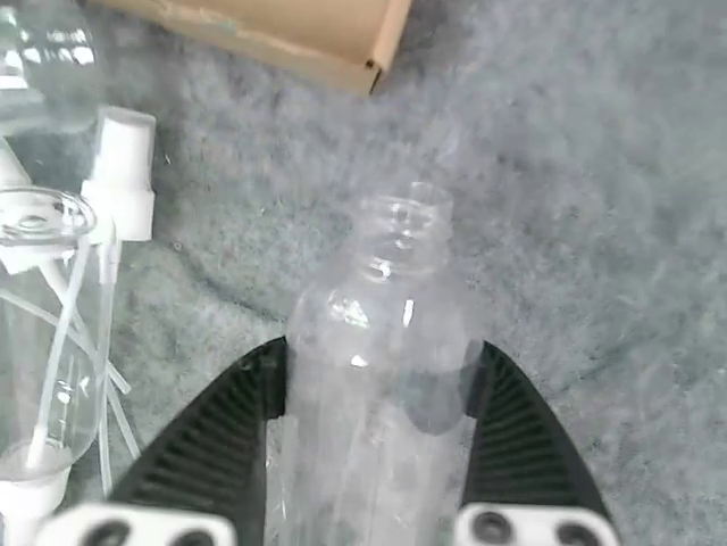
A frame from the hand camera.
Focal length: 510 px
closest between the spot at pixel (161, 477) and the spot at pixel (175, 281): The spot at pixel (161, 477)
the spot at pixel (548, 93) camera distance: 183 mm
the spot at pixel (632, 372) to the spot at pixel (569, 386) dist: 25 mm
